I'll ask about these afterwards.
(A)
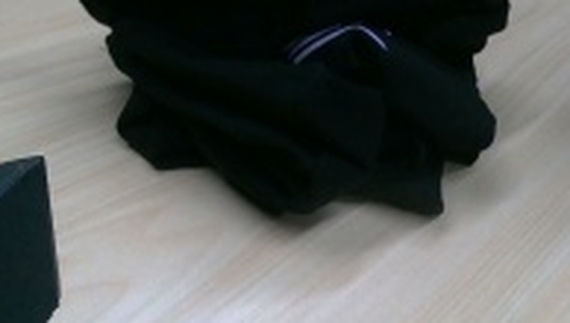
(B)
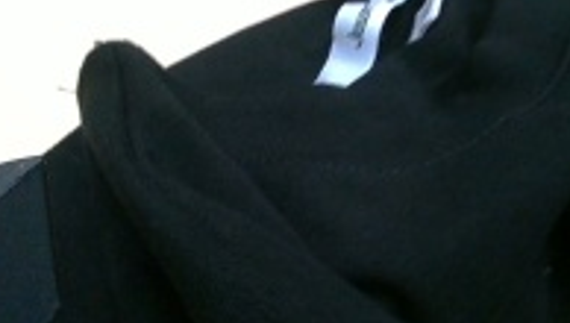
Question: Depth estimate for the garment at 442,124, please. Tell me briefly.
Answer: The depth at the garment at 442,124 is 13.0 centimeters.

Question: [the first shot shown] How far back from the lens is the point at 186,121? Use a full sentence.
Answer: The z-distance from the camera to the point at 186,121 is 25.0 centimeters.

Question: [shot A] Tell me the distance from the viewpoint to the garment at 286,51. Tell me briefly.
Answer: The garment at 286,51 is at a depth of 24.2 centimeters.

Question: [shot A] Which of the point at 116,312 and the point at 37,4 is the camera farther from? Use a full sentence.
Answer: Given the point at 116,312 and the point at 37,4, the farther one from the lens is the point at 37,4.

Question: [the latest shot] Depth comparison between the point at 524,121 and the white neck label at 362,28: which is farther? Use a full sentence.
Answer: Comparing the white neck label at 362,28 and the point at 524,121, the more distant object is the white neck label at 362,28.

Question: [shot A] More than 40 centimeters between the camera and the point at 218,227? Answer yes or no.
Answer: no

